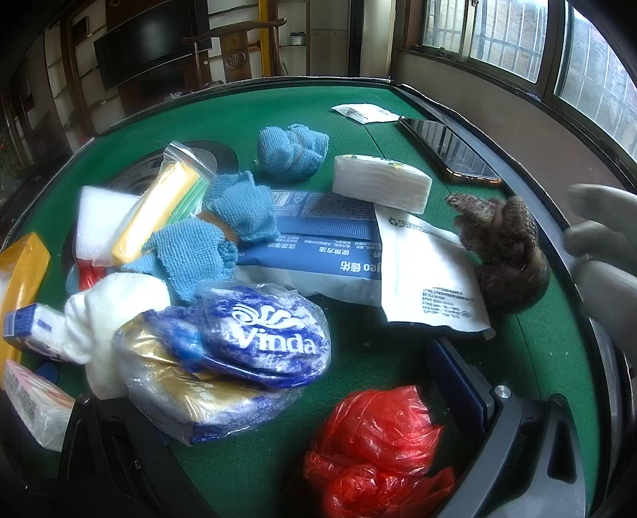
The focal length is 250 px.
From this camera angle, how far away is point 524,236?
0.307ft

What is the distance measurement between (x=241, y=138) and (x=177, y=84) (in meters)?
2.392

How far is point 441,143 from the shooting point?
0.241 m

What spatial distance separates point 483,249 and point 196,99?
0.630m

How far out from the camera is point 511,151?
755mm

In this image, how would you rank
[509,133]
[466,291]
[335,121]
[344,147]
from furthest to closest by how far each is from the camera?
1. [509,133]
2. [335,121]
3. [344,147]
4. [466,291]

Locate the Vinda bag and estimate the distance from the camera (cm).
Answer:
(239,359), 6.4 cm

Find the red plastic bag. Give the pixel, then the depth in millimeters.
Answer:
[378,450], 61 millimeters

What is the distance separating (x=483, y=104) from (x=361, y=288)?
1.347 metres

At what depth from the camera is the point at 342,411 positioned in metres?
0.077

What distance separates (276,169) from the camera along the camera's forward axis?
6.78 inches

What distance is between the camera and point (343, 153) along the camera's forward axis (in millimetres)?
228

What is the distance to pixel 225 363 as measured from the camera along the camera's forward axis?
6.4 centimetres

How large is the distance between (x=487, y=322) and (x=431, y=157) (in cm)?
19.4

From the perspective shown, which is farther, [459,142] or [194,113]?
[194,113]

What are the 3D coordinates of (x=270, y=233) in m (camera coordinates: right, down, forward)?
(-0.025, -0.019, 0.125)

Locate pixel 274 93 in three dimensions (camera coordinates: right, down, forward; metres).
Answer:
(-0.093, -0.359, 0.400)

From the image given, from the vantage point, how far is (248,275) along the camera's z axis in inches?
4.83

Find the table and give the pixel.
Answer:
[529, 359]

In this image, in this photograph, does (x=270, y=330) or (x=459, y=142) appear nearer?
(x=270, y=330)
